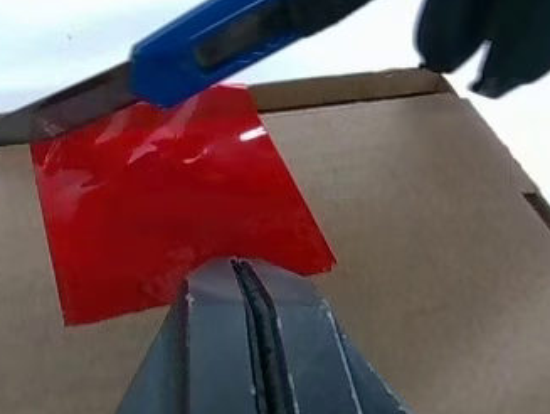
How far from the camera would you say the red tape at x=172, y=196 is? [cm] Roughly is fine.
11

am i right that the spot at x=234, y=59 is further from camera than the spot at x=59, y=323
yes

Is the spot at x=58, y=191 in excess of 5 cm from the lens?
yes

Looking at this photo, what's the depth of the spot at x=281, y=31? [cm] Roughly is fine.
12

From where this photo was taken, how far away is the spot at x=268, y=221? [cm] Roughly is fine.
12

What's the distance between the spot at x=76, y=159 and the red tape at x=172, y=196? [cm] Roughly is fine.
2

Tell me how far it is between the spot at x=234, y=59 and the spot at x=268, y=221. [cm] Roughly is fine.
3

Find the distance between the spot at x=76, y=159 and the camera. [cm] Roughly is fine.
12

